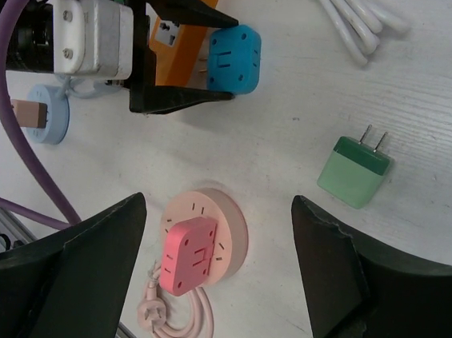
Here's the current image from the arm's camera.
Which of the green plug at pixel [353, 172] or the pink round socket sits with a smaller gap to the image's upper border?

The green plug

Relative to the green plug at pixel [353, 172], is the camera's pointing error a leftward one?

Yes

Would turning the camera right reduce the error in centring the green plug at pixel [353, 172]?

Yes

